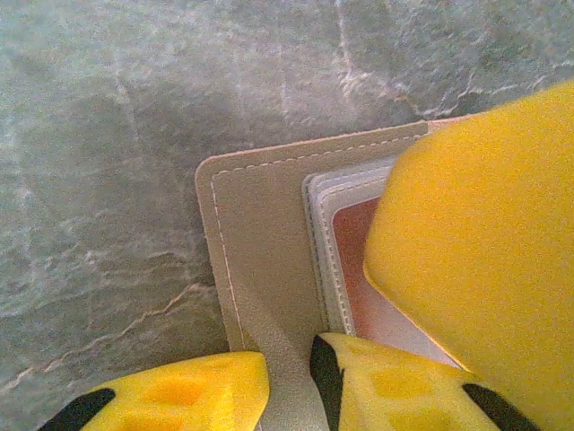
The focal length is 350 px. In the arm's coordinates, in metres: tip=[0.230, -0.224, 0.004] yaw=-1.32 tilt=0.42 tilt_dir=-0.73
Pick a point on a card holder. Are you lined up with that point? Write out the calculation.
Card holder: at (261, 243)
Going straight down, the gripper lands at: (287, 347)
Gap right in the image ≈ -0.006 m
Gap up in the image ≈ 0.029 m
Image right, in the arm's axes = (cos(yaw), sin(yaw)) = (cos(-1.32), sin(-1.32)) = (0.248, -0.969)
Image up, in the arm's axes = (-sin(yaw), cos(yaw)) = (0.969, 0.248)
Move = gap right * image right + gap up * image up = -0.006 * (0.248, -0.969) + 0.029 * (0.969, 0.248) = (0.027, 0.013) m
New position = tip + move = (0.230, -0.224) + (0.027, 0.013) = (0.257, -0.211) m
Length of the move = sqrt(0.027^2 + 0.013^2) = 0.030 m
Lined up (within 0.02 m)? 0.030 >= 0.02, so no
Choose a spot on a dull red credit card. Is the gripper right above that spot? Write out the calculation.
Dull red credit card: at (355, 260)
Going straight down, the gripper lands at: (287, 347)
Gap right in the image ≈ 0.018 m
Gap up in the image ≈ 0.022 m
Image right, in the arm's axes = (cos(yaw), sin(yaw)) = (cos(-1.32), sin(-1.32)) = (0.248, -0.969)
Image up, in the arm's axes = (-sin(yaw), cos(yaw)) = (0.969, 0.248)
Move = gap right * image right + gap up * image up = 0.018 * (0.248, -0.969) + 0.022 * (0.969, 0.248) = (0.026, -0.012) m
New position = tip + move = (0.230, -0.224) + (0.026, -0.012) = (0.256, -0.236) m
Length of the move = sqrt(0.026^2 + (-0.012)^2) = 0.029 m
Lined up (within 0.02 m)? 0.029 >= 0.02, so no
